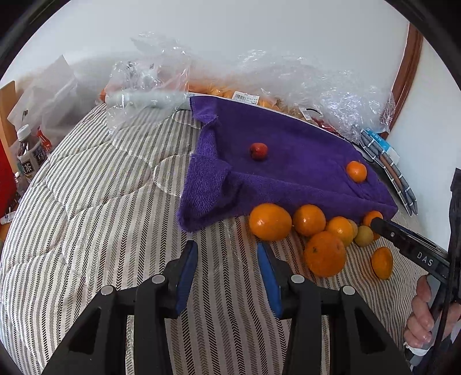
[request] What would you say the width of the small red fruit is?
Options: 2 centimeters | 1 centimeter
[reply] 2 centimeters
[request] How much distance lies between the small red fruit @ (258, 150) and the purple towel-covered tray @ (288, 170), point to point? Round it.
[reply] 5 centimeters
